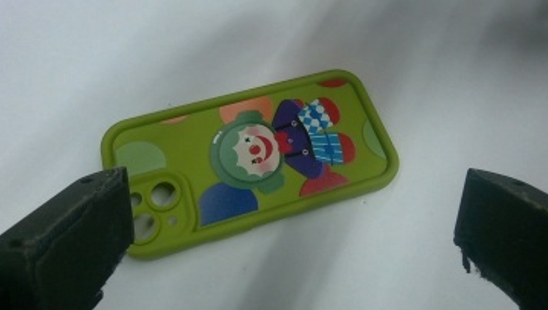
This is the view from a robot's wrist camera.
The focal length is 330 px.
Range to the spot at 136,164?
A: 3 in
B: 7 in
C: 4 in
B
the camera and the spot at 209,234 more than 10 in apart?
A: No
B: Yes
A
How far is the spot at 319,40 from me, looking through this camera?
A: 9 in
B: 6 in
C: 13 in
A
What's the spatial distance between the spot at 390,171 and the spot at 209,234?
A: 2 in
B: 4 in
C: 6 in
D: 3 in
B
